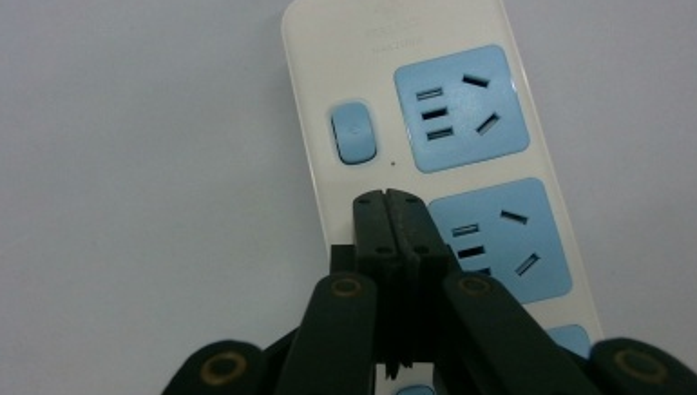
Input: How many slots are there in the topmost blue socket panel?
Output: Five slots
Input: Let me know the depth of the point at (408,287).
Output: ~0.075 m.
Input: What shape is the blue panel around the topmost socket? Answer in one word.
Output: Square
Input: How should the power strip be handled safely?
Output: Hold it by its white casing and keep metal objects and liquids away from the slots.
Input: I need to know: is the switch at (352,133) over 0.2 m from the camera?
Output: No.
